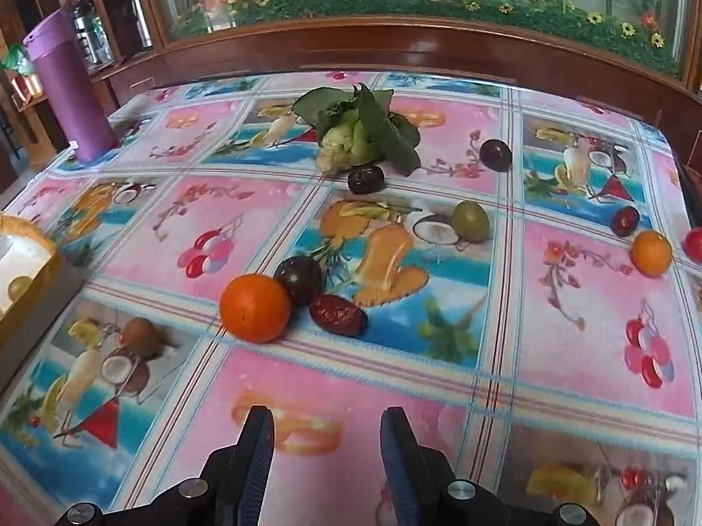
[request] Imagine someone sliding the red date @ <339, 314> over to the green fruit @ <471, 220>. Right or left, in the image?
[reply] Right
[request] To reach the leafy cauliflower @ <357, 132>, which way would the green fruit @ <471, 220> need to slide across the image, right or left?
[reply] Left
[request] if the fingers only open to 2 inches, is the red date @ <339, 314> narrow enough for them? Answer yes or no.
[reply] Yes
